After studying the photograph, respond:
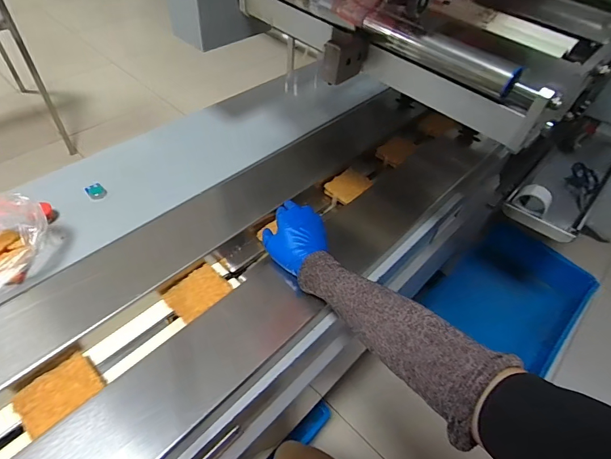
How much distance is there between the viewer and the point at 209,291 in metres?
0.59

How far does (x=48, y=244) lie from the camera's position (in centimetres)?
65.0

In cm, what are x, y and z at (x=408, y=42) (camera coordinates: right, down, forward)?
(12.6, -22.7, 46.0)

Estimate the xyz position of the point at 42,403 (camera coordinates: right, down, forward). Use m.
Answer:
(-0.332, 0.220, 0.477)

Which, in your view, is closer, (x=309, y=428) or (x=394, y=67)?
(x=394, y=67)

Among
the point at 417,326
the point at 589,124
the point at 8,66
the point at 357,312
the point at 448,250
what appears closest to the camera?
the point at 417,326

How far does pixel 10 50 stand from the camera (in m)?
2.14

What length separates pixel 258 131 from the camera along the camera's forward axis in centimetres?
112.9

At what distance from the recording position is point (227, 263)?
66.2cm

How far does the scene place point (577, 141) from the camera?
1435 millimetres

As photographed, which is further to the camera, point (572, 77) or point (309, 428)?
point (309, 428)

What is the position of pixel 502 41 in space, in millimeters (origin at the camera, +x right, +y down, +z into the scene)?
(295, -281, 566)

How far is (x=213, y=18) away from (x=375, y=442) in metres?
1.22

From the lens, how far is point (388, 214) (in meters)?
0.98

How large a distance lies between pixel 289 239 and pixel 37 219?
0.40 m

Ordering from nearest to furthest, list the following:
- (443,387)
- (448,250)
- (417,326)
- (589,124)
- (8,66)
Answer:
(443,387) → (417,326) → (448,250) → (589,124) → (8,66)

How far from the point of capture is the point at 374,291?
467 millimetres

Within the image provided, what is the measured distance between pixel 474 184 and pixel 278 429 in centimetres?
100.0

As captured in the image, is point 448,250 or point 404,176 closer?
point 404,176

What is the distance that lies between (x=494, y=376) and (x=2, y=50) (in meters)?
2.81

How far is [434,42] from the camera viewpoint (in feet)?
1.48

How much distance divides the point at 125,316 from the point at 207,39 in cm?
50.8

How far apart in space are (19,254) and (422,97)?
620 mm
